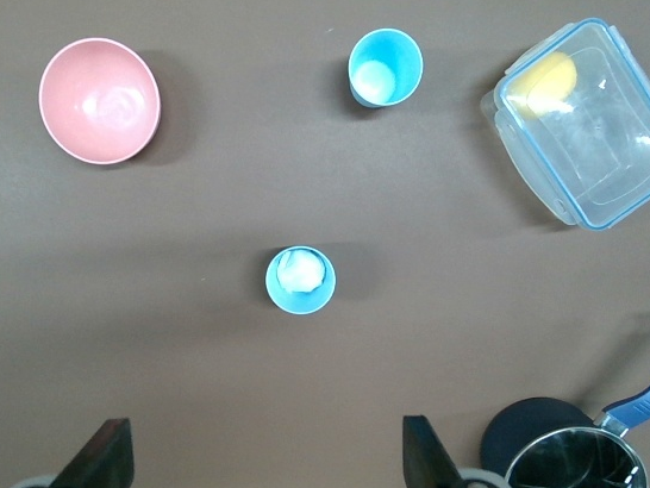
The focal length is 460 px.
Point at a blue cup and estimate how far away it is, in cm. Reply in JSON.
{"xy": [385, 60], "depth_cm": 53.3}
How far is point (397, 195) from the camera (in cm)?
56.9
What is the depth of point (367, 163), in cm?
56.3
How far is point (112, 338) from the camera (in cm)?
60.2
